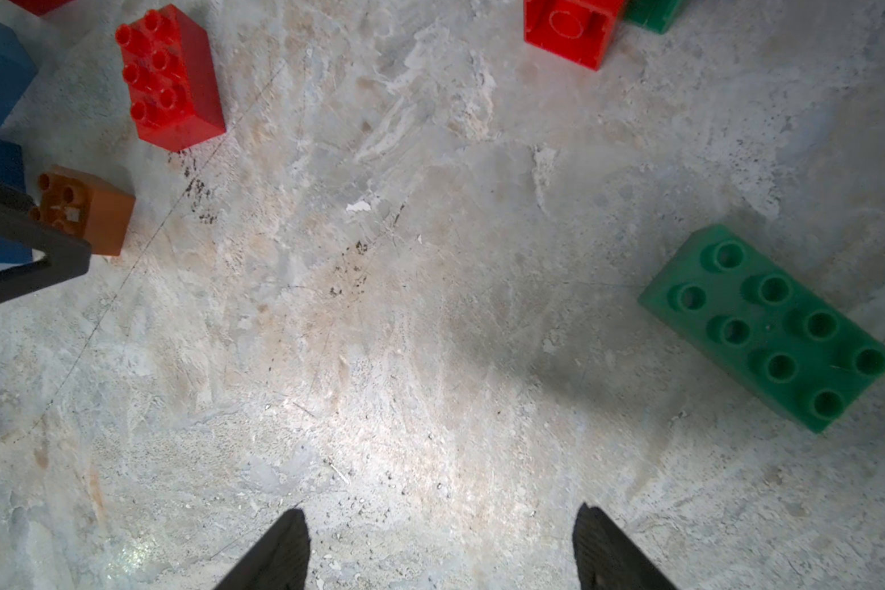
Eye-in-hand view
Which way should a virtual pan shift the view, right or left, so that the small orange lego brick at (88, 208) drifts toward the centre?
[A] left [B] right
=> [A]
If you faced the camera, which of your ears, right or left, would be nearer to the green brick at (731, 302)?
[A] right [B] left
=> [B]
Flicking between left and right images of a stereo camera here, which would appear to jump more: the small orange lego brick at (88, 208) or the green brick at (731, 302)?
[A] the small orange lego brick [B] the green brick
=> [B]
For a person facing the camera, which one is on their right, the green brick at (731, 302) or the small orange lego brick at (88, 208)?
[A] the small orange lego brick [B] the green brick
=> [A]
